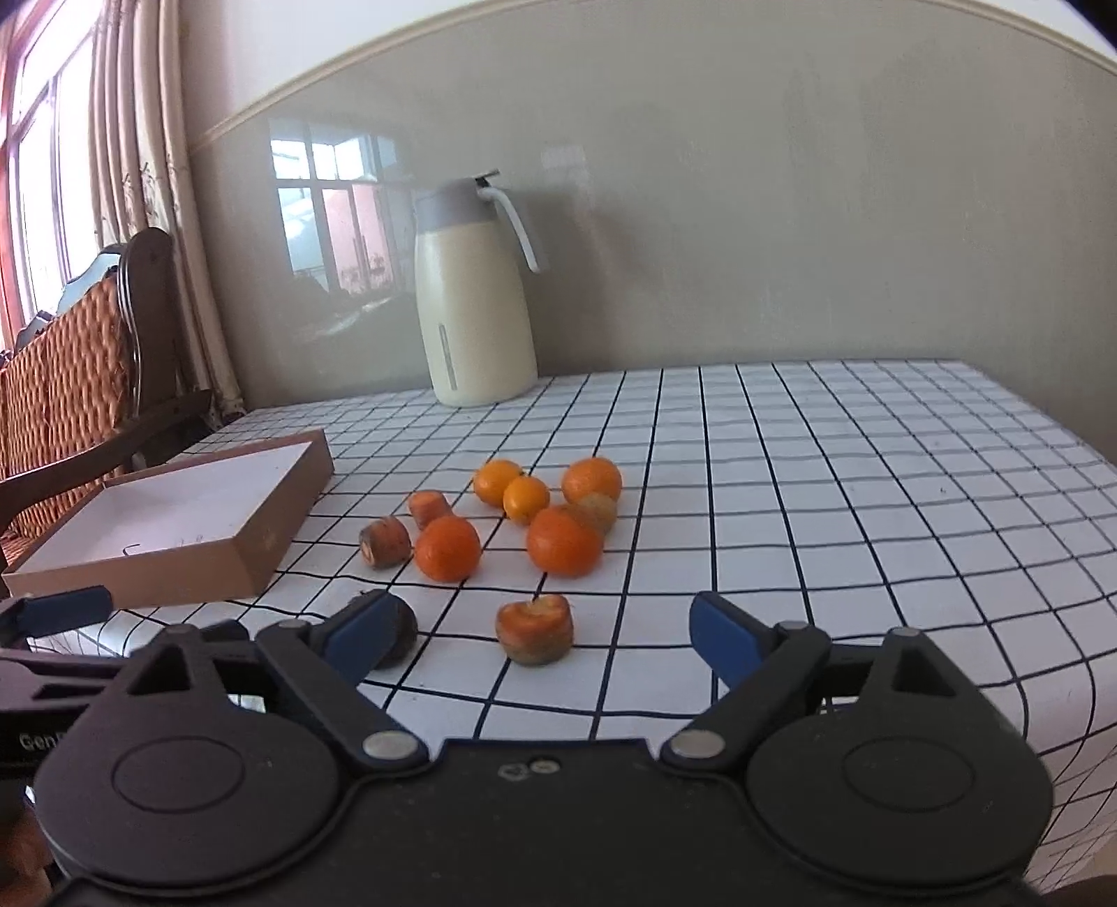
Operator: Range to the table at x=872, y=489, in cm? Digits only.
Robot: 30.6
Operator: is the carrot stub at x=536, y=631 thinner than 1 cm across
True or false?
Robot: False.
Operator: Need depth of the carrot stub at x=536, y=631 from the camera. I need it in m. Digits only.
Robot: 0.221
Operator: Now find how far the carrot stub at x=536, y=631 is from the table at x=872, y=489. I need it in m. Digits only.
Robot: 0.248
